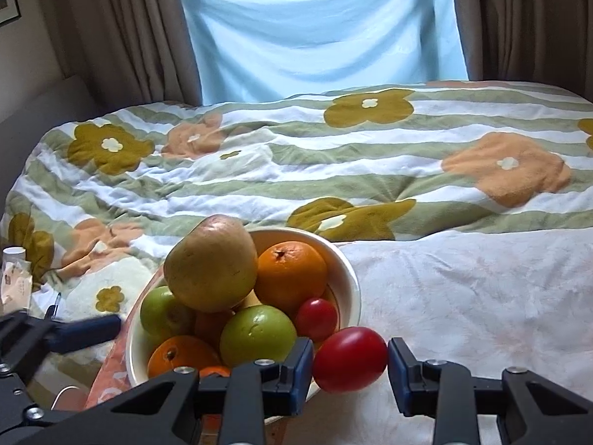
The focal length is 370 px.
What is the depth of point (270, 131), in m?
1.00
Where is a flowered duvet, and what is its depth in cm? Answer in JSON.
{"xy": [379, 163], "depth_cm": 81.3}
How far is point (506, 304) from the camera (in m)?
0.28
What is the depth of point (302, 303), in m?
0.27
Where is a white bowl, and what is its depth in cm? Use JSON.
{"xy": [343, 283], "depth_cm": 28.4}
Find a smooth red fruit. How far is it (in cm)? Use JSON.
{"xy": [352, 357], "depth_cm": 13.5}
